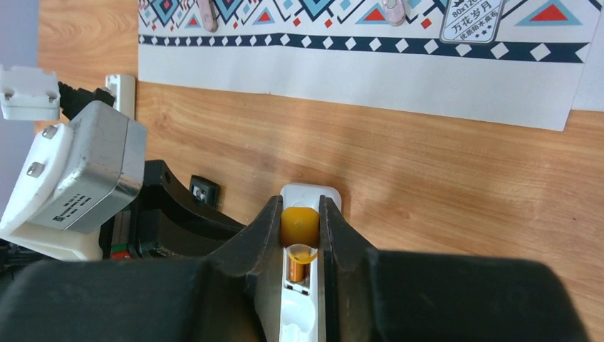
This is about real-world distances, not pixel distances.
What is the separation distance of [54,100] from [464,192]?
210 millimetres

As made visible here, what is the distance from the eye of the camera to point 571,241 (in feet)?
0.507

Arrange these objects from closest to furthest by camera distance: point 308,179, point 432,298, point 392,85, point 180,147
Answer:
point 432,298 → point 392,85 → point 308,179 → point 180,147

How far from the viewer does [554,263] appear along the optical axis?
0.520ft

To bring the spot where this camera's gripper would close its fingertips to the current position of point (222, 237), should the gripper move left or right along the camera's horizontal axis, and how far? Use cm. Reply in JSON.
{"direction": "left", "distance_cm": 4.8}

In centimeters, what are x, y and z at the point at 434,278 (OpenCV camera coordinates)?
(1.5, 1.2, 3.3)

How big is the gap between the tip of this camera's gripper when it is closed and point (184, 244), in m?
0.068

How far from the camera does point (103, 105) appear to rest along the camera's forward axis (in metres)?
0.123

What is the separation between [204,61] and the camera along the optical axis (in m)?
0.299

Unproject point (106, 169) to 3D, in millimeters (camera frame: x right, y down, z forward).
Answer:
(-69, 0, 109)

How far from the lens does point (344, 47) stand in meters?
0.218

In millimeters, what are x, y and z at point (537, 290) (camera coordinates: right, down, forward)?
(25, 13, 32)

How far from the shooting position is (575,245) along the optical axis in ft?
0.504

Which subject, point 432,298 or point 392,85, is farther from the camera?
point 392,85

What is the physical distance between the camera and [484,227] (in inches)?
6.91

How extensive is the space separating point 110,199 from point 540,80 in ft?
0.692

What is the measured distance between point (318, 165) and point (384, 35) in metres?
0.101

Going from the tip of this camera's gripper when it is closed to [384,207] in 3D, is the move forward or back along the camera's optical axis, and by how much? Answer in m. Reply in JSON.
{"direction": "forward", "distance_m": 0.058}

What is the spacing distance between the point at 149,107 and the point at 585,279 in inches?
15.81

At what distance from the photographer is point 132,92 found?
369mm

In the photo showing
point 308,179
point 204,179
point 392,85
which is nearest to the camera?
point 392,85

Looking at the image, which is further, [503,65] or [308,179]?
[308,179]

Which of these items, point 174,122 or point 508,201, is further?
point 174,122

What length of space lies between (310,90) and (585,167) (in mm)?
169

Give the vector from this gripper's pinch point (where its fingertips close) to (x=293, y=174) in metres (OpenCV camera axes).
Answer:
(0.002, -0.013, 0.099)

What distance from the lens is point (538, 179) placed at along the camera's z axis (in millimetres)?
161

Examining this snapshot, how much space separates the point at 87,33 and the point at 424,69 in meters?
0.481
